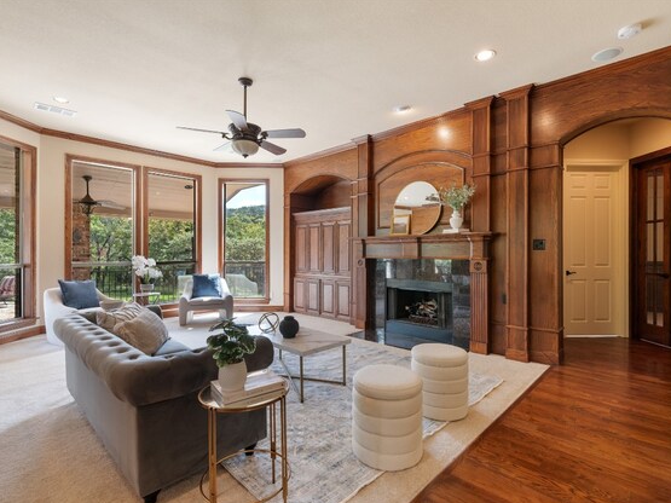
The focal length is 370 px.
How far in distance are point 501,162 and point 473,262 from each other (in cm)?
123

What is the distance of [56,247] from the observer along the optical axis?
18.3 ft

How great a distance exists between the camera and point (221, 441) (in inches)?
81.3

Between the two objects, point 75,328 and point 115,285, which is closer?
point 75,328

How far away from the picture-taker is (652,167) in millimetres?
4883

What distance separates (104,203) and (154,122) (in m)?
1.98

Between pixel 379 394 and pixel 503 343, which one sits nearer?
pixel 379 394

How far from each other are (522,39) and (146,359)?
3.66 meters

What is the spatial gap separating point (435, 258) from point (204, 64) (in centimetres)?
345

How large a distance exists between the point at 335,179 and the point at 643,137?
4683 millimetres

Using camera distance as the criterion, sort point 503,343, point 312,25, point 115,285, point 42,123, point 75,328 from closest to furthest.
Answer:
point 75,328
point 312,25
point 503,343
point 42,123
point 115,285

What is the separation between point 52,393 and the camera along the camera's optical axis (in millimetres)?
3240

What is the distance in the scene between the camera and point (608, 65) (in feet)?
11.6

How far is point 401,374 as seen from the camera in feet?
7.48

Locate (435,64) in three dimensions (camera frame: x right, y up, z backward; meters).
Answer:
(0.96, 1.79, -3.50)

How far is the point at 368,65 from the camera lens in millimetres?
3528

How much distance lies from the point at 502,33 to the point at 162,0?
262 centimetres

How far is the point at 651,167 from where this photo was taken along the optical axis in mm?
4899

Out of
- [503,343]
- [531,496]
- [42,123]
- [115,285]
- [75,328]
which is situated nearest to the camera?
[531,496]

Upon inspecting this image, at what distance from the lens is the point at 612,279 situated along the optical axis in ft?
17.1

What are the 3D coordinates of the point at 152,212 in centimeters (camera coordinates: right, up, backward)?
(-332, 71, -669)

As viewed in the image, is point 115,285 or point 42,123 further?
point 115,285

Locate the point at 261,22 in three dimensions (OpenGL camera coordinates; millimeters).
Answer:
(-572, 1781, -2860)
